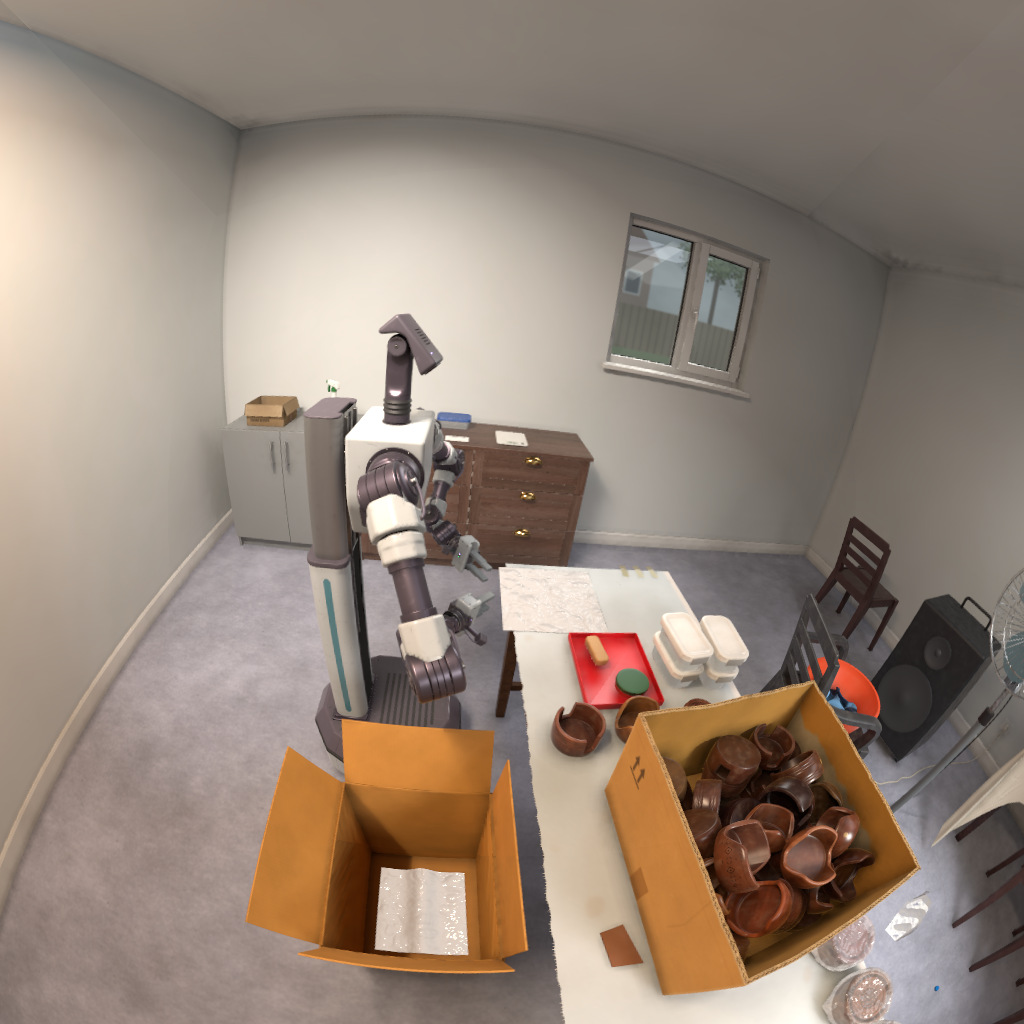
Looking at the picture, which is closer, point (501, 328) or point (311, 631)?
point (311, 631)

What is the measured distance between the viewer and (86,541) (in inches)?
49.03

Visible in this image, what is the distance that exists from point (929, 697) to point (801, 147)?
2.694 metres

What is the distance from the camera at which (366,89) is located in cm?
137.3

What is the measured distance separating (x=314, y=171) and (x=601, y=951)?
3.301 m

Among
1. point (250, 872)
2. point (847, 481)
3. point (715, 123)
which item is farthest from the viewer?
point (847, 481)

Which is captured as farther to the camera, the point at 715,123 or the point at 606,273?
the point at 606,273

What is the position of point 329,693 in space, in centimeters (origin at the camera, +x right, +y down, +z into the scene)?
(-66.3, 65.9, 140.4)

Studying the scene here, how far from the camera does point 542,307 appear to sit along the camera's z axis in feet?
7.762

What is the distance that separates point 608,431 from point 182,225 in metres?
2.853

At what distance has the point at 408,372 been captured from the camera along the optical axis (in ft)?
2.982

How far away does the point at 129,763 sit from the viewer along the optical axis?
1.055 m

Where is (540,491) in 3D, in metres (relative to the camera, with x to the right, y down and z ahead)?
(0.159, -0.115, 2.444)

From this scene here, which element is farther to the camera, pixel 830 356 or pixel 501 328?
pixel 830 356

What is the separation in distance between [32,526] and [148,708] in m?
0.915

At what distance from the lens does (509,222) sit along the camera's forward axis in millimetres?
2112

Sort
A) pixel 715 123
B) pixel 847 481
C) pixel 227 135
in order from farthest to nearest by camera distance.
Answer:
pixel 847 481 → pixel 227 135 → pixel 715 123

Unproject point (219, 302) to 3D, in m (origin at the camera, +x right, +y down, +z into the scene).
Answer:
(-1.821, -1.305, 2.085)

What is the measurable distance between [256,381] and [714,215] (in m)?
3.101

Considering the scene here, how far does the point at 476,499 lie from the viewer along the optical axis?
243.0 cm

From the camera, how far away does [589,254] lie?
2.227 meters

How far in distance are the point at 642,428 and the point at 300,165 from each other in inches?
108.51

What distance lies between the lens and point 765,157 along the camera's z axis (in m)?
1.497
